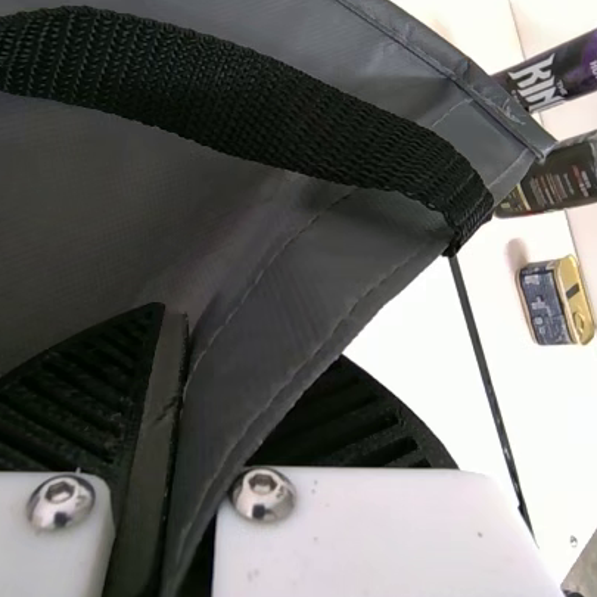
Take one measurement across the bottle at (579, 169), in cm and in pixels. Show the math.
Real size ≈ 6.8 cm
Edges: (573, 138), (587, 204)
Size in the image = √((587 − 573)² + (204 − 138)²) = 67 px
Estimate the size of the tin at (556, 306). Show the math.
Real size ≈ 9.6 cm
Edges: (544, 262), (567, 344)
Size in the image = √((567 − 544)² + (344 − 262)²) = 85 px
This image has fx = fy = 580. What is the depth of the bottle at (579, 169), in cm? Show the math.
Distance from the camera = focal length × real size / size in the image = 580 × 6.8 / 67 = 58.9 cm
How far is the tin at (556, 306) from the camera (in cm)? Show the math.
Distance from the camera = focal length × real size / size in the image = 580 × 9.6 / 85 = 65.5 cm
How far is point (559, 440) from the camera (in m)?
0.670
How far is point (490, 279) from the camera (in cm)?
62.5
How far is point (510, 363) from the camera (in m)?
0.625
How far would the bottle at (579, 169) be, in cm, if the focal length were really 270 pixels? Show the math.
Distance from the camera = focal length × real size / size in the image = 270 × 6.8 / 67 = 27.4 cm
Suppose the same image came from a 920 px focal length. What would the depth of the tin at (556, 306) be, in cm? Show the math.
Distance from the camera = focal length × real size / size in the image = 920 × 9.6 / 85 = 103.9 cm
